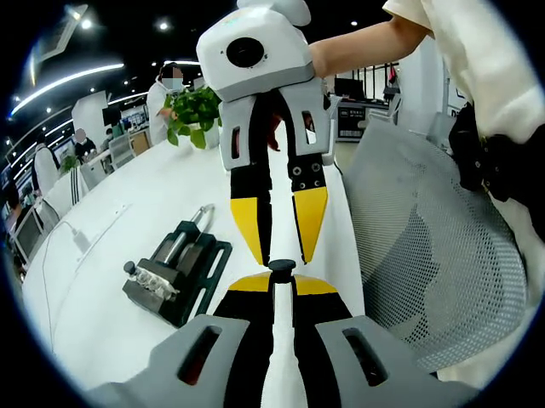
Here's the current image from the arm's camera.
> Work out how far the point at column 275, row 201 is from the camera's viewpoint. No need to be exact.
14 in from the camera.
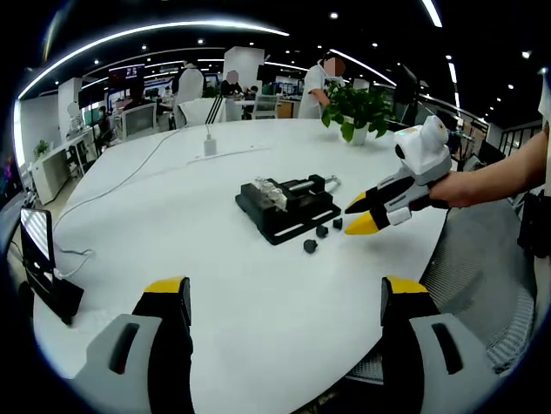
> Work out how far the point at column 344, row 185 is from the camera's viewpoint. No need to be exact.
16 in from the camera.
